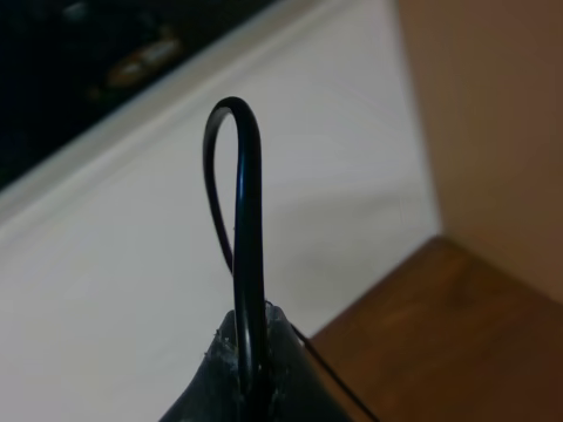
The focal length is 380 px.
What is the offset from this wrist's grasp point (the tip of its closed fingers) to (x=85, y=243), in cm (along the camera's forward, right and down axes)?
(23.2, -16.7, -0.5)

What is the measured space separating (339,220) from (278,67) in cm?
20.6

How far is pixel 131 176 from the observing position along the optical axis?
0.325 meters

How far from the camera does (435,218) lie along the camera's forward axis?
560 mm

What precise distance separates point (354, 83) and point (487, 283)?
303 millimetres

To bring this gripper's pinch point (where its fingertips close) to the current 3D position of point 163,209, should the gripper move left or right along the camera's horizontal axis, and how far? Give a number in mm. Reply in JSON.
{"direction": "left", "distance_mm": 103}

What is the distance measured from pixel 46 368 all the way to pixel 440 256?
0.505 metres

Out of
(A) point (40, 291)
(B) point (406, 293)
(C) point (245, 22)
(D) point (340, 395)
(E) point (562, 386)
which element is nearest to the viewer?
(A) point (40, 291)

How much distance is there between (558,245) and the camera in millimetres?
397

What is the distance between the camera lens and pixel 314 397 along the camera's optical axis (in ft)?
0.202

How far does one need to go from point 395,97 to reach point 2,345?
475 millimetres

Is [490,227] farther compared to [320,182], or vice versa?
[490,227]

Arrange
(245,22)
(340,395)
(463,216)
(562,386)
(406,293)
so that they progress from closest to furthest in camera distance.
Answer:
1. (245,22)
2. (562,386)
3. (340,395)
4. (463,216)
5. (406,293)

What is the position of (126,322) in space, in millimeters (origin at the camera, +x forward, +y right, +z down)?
(380, -161, 116)

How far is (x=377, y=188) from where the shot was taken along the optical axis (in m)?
0.493

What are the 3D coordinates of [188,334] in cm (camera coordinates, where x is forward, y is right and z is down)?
(42.9, -10.8, 14.2)

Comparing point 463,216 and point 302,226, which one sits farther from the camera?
point 463,216

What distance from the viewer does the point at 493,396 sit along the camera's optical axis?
41.2cm

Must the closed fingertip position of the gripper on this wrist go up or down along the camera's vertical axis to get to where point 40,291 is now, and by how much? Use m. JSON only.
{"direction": "down", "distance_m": 0.038}

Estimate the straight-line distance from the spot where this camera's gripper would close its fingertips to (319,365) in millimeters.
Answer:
448

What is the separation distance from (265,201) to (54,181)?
0.673 feet

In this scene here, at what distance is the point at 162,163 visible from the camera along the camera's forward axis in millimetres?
336

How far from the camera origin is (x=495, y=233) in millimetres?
468

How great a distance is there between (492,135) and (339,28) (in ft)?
0.583

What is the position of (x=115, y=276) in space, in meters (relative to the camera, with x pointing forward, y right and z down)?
(0.354, -0.161, 0.063)

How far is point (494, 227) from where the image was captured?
0.463m

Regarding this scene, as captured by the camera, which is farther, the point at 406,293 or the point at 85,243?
the point at 406,293
